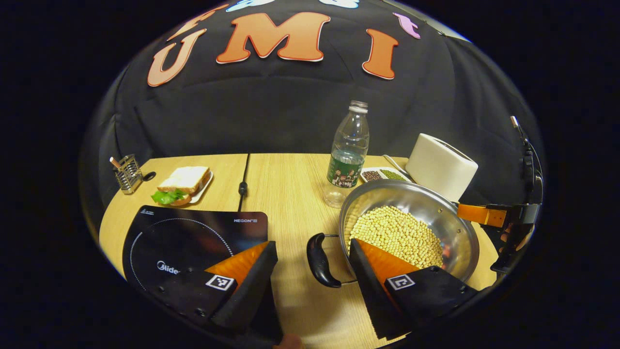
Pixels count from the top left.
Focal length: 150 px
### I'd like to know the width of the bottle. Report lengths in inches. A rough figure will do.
roughly 2 inches

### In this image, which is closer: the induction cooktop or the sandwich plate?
It's the induction cooktop.

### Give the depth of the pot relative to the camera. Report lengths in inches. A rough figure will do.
Estimated at 10 inches.

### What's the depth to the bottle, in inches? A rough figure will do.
Roughly 10 inches.

